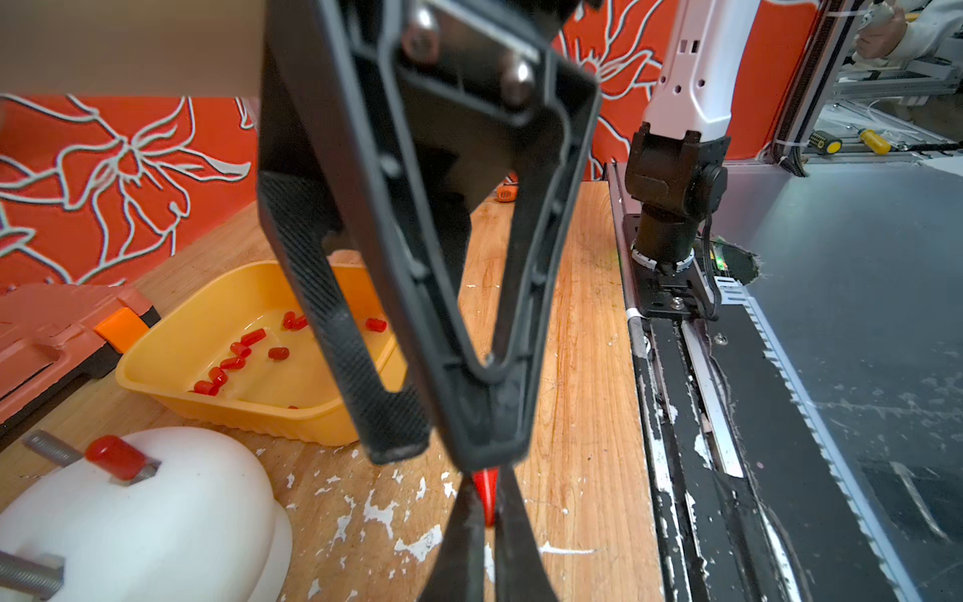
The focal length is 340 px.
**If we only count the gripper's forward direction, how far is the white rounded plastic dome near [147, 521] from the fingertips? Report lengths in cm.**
2.8 cm

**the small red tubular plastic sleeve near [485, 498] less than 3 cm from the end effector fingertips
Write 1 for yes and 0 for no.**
1

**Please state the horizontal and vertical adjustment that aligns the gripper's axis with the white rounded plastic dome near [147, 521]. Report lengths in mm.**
left by 152 mm, down by 65 mm

